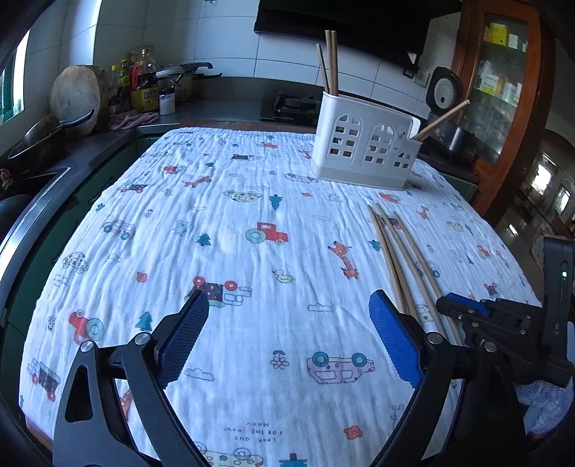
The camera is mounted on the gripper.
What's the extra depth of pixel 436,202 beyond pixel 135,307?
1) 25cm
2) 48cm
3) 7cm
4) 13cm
1)
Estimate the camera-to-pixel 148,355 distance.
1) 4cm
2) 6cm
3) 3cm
2)
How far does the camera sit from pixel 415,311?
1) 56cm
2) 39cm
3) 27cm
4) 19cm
4)
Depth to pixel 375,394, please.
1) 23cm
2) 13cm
2)
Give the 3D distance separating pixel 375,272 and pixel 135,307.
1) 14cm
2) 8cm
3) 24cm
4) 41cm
3)
